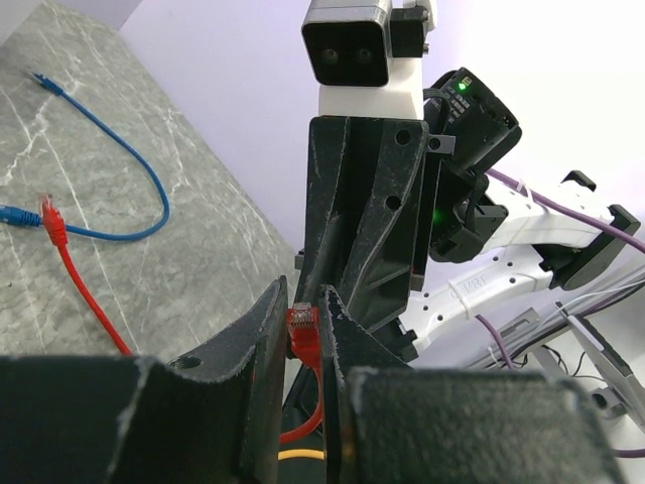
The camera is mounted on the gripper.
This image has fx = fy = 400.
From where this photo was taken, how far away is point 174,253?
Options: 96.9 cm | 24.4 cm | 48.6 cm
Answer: 48.6 cm
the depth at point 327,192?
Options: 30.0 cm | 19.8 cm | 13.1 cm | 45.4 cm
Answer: 19.8 cm
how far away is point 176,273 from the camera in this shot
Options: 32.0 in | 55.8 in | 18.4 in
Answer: 18.4 in
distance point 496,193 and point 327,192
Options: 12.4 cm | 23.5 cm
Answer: 23.5 cm
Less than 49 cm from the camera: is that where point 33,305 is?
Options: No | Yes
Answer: Yes
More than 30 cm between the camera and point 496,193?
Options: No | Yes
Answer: Yes
